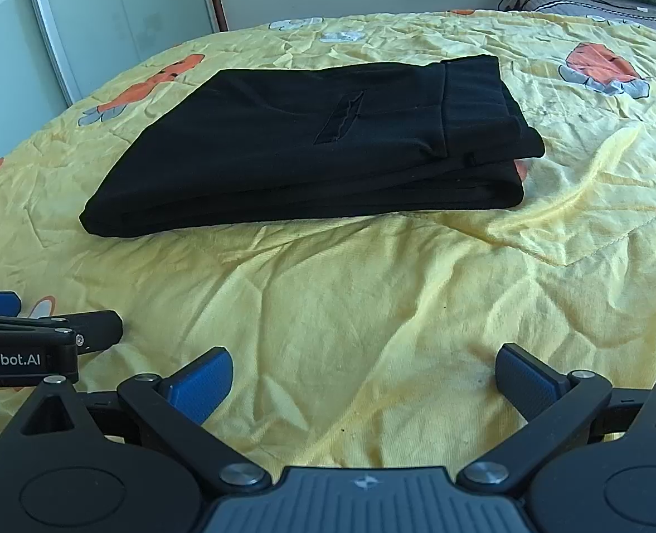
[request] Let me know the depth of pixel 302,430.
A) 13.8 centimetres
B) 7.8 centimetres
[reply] A
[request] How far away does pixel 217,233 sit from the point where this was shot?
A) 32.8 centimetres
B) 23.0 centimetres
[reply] B
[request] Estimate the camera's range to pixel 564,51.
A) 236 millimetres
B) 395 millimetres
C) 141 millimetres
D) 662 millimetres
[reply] B
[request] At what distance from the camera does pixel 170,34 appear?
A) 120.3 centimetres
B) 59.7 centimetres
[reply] A
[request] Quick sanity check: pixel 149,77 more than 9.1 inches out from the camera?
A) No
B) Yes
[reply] B
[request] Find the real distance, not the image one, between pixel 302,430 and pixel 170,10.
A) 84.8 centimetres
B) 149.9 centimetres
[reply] B
